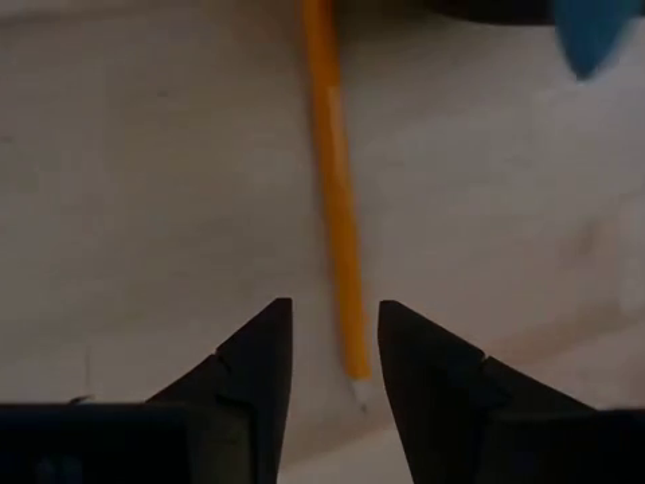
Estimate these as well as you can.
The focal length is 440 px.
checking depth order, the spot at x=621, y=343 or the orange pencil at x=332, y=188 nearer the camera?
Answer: The orange pencil at x=332, y=188.
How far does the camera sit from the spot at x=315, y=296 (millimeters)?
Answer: 130 mm.
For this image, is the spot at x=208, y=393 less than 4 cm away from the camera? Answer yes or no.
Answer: No.
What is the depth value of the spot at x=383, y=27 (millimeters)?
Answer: 118 mm.
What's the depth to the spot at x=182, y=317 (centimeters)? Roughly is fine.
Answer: 12 cm.
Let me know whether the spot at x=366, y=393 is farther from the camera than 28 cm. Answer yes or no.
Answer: No.
